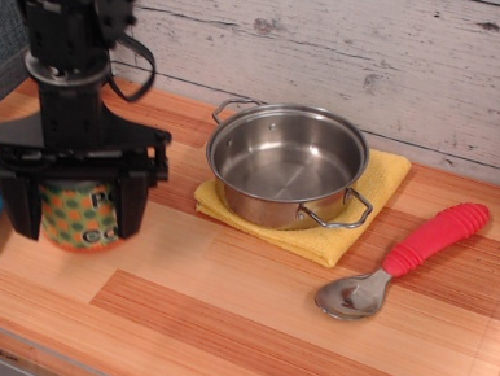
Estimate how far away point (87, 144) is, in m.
0.411
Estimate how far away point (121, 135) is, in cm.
42.1
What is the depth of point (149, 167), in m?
0.435
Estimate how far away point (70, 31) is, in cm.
36.4
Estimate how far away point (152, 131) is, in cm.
42.6
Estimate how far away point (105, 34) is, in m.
0.369
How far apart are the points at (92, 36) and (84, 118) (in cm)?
4.4
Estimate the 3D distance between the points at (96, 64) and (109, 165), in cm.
6.3
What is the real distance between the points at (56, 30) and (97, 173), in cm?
9.1
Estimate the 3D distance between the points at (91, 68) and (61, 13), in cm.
3.3
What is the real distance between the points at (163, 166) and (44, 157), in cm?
6.5
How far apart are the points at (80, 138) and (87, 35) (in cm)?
5.9
